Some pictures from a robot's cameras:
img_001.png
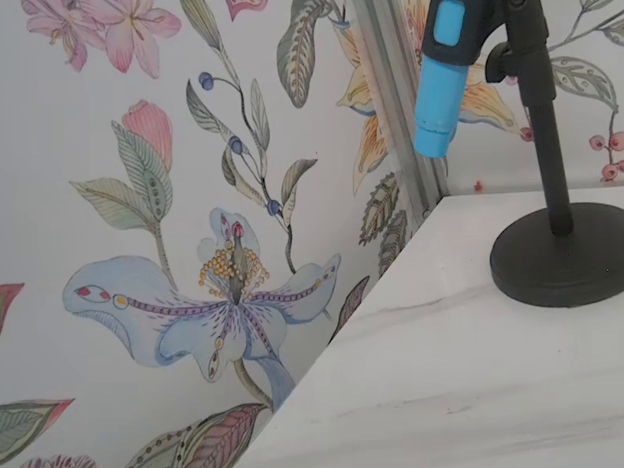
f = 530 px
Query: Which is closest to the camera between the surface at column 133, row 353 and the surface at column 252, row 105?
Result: surface at column 133, row 353
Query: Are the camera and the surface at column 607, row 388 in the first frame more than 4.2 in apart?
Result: yes
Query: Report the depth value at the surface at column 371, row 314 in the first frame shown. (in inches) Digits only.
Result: 16.0
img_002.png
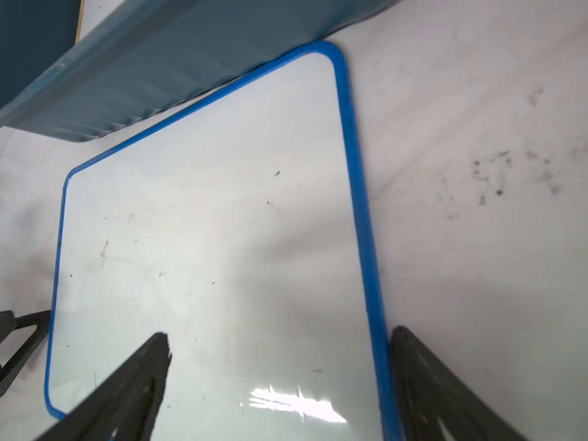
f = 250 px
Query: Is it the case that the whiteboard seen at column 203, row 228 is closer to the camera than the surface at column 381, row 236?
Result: no
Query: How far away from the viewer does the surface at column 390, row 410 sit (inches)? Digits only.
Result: 4.0
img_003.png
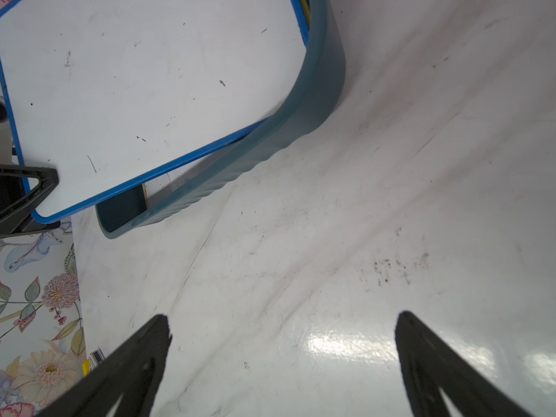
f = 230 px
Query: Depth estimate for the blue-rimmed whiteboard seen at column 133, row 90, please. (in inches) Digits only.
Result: 7.7
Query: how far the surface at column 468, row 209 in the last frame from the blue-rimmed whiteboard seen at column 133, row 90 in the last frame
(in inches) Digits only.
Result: 10.2
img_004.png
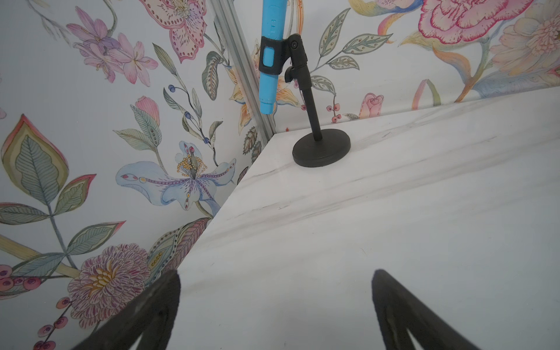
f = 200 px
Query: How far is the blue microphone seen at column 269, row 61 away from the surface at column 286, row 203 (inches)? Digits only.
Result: 8.1
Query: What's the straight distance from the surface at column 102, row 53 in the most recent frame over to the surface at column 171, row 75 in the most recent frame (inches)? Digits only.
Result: 3.8
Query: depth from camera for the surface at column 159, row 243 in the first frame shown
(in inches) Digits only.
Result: 14.3
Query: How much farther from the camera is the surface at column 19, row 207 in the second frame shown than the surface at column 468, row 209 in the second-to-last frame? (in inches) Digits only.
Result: 6.6
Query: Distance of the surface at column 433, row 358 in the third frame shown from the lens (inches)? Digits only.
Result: 3.0
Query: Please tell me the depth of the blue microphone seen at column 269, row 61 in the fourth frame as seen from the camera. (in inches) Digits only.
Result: 11.9
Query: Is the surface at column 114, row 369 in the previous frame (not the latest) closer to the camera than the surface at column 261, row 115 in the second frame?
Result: yes
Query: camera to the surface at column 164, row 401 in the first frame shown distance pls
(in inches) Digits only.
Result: 14.3
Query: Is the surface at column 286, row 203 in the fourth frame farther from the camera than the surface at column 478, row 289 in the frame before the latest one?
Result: yes
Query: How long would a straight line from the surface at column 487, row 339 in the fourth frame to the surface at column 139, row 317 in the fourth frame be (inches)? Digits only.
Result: 7.9
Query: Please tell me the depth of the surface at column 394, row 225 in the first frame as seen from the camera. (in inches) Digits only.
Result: 22.0
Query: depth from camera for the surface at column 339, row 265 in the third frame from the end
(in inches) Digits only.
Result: 4.6
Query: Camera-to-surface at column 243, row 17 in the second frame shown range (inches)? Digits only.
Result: 4.2
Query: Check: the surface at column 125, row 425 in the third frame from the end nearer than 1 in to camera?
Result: no
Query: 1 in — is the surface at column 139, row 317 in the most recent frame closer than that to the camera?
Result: no
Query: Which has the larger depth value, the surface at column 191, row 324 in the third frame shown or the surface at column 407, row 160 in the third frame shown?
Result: surface at column 191, row 324 in the third frame shown
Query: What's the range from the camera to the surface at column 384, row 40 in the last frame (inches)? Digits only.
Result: 15.0
